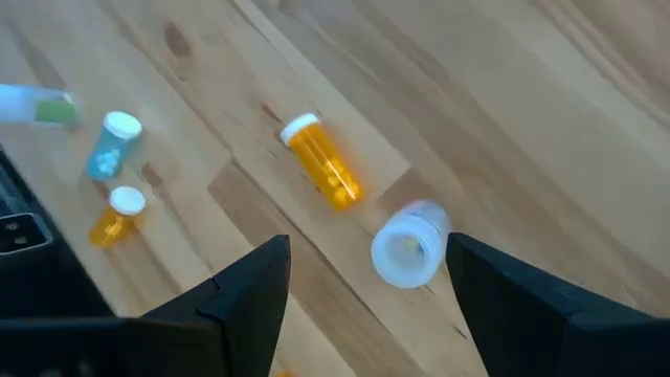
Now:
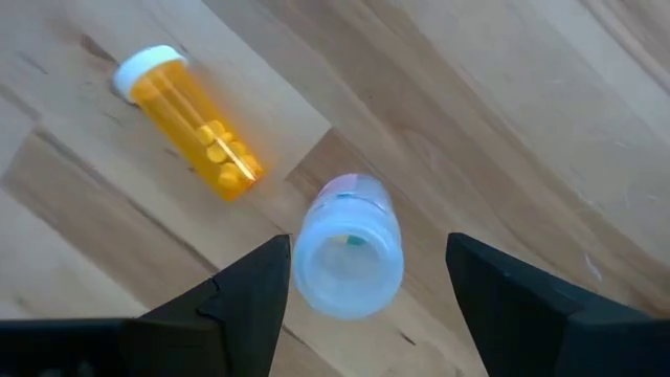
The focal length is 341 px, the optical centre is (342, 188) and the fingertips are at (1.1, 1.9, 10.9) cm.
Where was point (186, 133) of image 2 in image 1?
[316, 166]
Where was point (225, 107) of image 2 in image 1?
[342, 150]
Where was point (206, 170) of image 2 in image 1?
[326, 190]
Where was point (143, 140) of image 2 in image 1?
[290, 169]
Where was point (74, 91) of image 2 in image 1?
[254, 137]
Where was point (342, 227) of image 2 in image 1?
[401, 232]
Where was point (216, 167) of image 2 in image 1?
[332, 189]
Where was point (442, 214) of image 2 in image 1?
[489, 235]
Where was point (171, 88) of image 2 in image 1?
[310, 138]
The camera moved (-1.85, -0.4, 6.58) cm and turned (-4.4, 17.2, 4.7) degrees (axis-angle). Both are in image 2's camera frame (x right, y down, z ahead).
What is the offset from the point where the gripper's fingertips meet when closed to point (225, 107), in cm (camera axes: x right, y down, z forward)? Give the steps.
Match in image 1: (342, 150)
Lens distortion: small
Corrected for the turn = (342, 150) rotated by (4.4, -17.2, -4.7) degrees = (231, 125)
Disparity in y = 125 - 107 = 18 px
Pixels from centre = 125 - 188 = -63 px
Depth = (focal length * move down - pixels from centre * move ahead) / disparity = (341 * (-0.4) - (-63) * 6.58) / 18 = (-136.4 - (-414.54)) / 18 = 278.14 / 18 = 15.5 cm
Right of the camera = (x - centre x) * depth / focal length = (225 - 342) * 15.5 / 341 = -5.3 cm
Down from the camera = (y - centre y) * depth / focal length = (107 - 188) * 15.5 / 341 = -3.7 cm
From the fingertips = (right, down, depth) - fingertips = (-5.3, -3.7, 15.5) - (1.1, 1.9, 10.9) = (-6.4, -5.6, 4.6) cm
Between the fingers? no
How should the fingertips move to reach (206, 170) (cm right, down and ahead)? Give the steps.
Match in image 1: (326, 190)
Lens distortion: small
Corrected for the turn = (326, 190) rotated by (4.4, -17.2, -4.7) degrees = (218, 169)
Disparity in x = 218 - 206 = 12 px
Pixels from centre = 218 - 342 = -124 px
Depth = (focal length * move right - pixels from centre * move ahead) / disparity = (341 * (-1.85) - (-124) * 6.58) / 12 = (-630.85 - (-815.92)) / 12 = 185.07 / 12 = 15.4 cm
Right of the camera = (x - centre x) * depth / focal length = (206 - 342) * 15.4 / 341 = -6.1 cm
Down from the camera = (y - centre y) * depth / focal length = (170 - 188) * 15.4 / 341 = -0.8 cm
From the fingertips = (right, down, depth) - fingertips = (-6.1, -0.8, 15.4) - (1.1, 1.9, 10.9) = (-7.2, -2.7, 4.5) cm
Between the fingers? no
